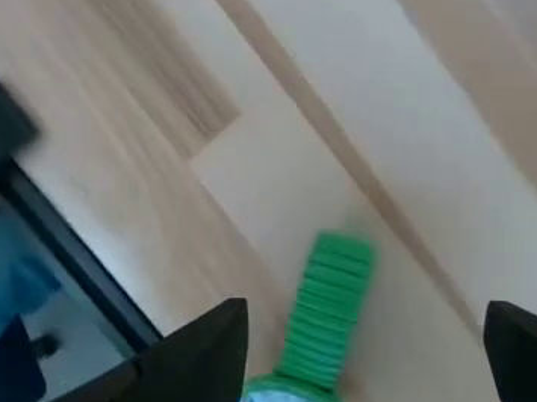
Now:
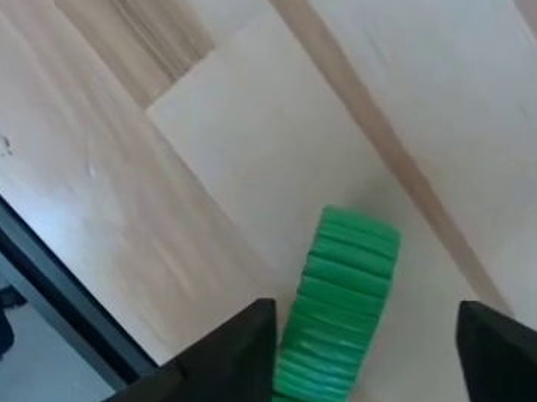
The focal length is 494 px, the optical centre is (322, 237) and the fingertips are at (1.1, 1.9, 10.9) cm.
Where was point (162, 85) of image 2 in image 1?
[200, 143]
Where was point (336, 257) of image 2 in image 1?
[328, 264]
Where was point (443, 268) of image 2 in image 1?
[413, 273]
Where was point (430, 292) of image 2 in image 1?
[404, 293]
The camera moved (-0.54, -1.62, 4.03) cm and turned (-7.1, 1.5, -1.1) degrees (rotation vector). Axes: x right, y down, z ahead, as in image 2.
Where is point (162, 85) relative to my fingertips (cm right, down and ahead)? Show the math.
In image 1: (200, 143)
Lens distortion: small, but the point shifts too little to triangulate reliably
Depth ≈ 12.6 cm
Right of the camera = (x - centre x) × depth / focal length = (162 - 322) × 12.6 / 494 = -4.1 cm
Down from the camera = (y - centre y) × depth / focal length = (85 - 237) × 12.6 / 494 = -3.9 cm
Offset = (right, down, depth) - fingertips = (-4.1, -3.9, 12.6) - (1.1, 1.9, 10.9) = (-5.2, -5.8, 1.7) cm
Between the fingers? no
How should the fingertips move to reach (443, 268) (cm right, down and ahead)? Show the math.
In image 1: (413, 273)
Lens distortion: small
Without the rotation = (413, 273) rotated by (7.1, -1.5, 1.1) degrees = (399, 213)
Parallax in y = 213 - 268 = -55 px
Pixels from centre = 213 - 237 = -24 px
Depth = (focal length × move down - pixels from centre × move ahead) / parallax = (494 × (-1.62) - (-24) × 4.03) / (-55) = (-800.28 - (-96.72)) / (-55) = -703.56 / (-55) = 12.8 cm
Right of the camera = (x - centre x) × depth / focal length = (443 - 322) × 12.8 / 494 = 3.1 cm
Down from the camera = (y - centre y) × depth / focal length = (268 - 237) × 12.8 / 494 = 0.8 cm
Offset = (right, down, depth) - fingertips = (3.1, 0.8, 12.8) - (1.1, 1.9, 10.9) = (2.0, -1.1, 1.9) cm
Between the fingers? no
